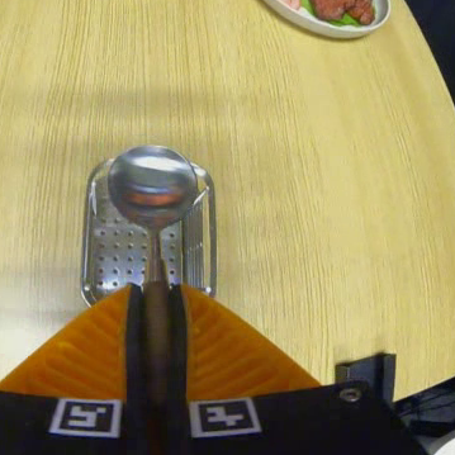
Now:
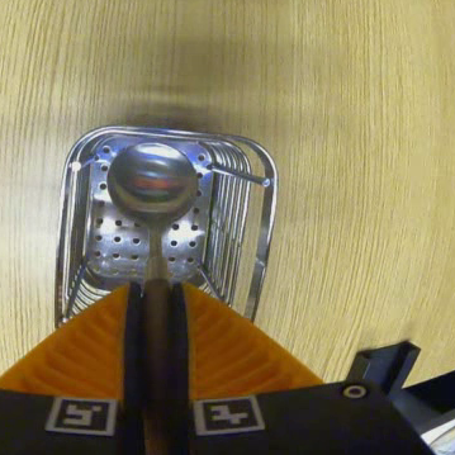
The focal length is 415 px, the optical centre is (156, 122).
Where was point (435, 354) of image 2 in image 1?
[417, 362]
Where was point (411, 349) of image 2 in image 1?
[388, 358]
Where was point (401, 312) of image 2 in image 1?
[365, 327]
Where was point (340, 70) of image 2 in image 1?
[266, 147]
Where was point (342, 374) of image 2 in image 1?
[330, 382]
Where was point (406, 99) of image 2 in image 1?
[322, 162]
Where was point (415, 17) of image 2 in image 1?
[322, 103]
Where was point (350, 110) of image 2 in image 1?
[278, 174]
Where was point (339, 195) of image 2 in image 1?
[281, 235]
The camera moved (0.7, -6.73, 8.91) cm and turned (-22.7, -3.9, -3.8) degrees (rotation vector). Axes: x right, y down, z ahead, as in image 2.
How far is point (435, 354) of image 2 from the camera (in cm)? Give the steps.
Same point in image 1: (417, 362)
Lens distortion: too large to triangulate
Depth by eye ≈ 22.8 cm
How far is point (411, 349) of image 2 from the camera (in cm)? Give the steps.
Same point in image 1: (388, 358)
Lens distortion: too large to triangulate
Depth by eye ≈ 21.2 cm
